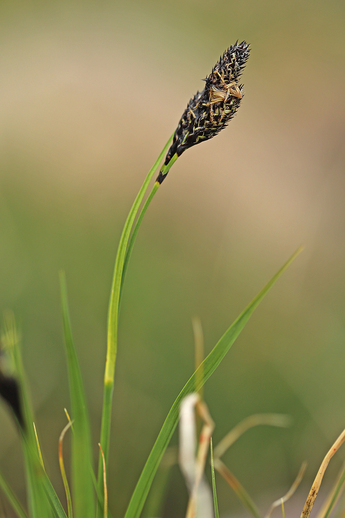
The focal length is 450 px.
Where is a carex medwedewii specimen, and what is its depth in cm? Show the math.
Location: (210, 104)
Endpoints: (159, 182), (249, 45)
Apparent span = sqrt((249 - 159)^2 + (182 - 45)^2) = 164 px
True span: about 2.2 cm
Depth = focal length * true span / apparent span = 450 * 2.2 / 164 = 6.0 cm
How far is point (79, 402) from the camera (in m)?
0.064
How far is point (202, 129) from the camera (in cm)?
6.1
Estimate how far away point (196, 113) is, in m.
0.062
